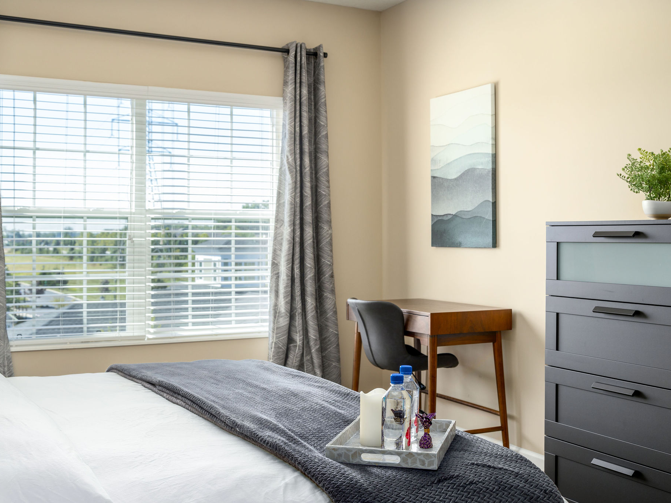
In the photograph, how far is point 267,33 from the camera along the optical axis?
14.1 ft

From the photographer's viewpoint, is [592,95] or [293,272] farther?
[293,272]

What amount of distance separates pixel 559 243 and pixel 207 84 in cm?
253

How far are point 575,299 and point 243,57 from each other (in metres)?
2.73

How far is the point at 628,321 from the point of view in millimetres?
2419

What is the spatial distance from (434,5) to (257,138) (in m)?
1.46

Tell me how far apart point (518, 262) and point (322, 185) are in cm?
147

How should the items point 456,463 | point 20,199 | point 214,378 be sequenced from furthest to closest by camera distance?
point 20,199
point 214,378
point 456,463

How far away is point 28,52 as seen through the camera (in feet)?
12.0

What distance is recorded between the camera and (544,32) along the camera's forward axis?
3310 millimetres

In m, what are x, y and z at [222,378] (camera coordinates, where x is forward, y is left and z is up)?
(2.44, 0.44, -0.49)

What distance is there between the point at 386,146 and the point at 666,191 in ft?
7.86

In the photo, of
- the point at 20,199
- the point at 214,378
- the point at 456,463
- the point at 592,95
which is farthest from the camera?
the point at 20,199

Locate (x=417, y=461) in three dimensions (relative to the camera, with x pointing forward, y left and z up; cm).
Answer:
(150, -20, -50)

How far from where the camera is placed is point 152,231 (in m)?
4.00

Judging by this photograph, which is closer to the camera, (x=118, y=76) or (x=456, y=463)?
(x=456, y=463)

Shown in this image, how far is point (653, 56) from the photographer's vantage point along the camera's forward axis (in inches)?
109

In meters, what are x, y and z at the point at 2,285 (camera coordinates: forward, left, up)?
(3.49, 1.84, -0.19)

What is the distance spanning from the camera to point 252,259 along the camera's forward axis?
429 cm

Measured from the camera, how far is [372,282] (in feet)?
15.2

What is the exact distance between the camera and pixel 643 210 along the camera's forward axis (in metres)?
2.62

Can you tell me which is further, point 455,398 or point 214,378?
point 455,398

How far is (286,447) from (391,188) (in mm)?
3161
